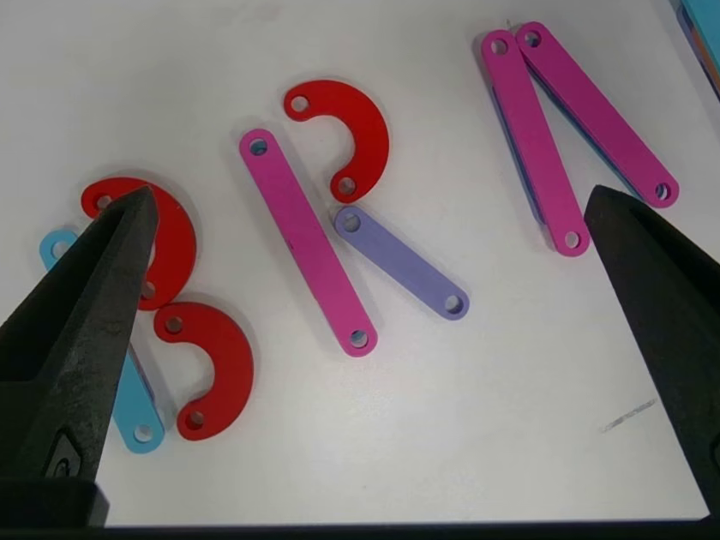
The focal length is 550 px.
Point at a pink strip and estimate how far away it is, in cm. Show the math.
Location: (260, 151)
Opposite edges: (249, 131), (366, 354)
Size in pixels = sqrt((366 - 249)**2 + (354 - 131)**2) = 252 px
Physical size ~ 13.2 cm
Distance from the camera = focal length * physical size / size in pixels = 550 * 13.2 / 252 = 28.8 cm
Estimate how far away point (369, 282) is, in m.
0.301
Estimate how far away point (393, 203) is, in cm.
30.3
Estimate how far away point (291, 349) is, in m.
0.296
